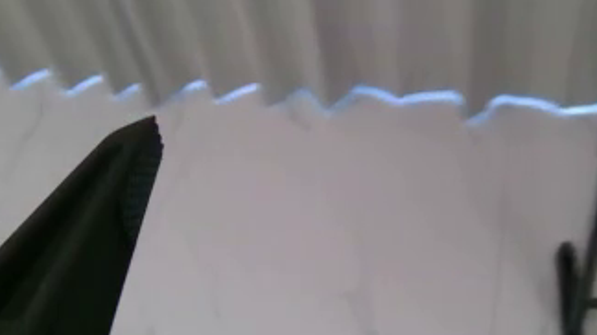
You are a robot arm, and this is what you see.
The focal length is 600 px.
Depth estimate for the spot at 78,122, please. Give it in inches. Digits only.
71.2
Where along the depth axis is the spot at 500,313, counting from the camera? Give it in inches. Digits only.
44.6
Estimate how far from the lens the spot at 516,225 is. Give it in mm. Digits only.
1272
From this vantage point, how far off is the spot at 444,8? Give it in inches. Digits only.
55.4
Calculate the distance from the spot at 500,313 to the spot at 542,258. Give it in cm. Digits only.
16.3
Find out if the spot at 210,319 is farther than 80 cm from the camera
yes
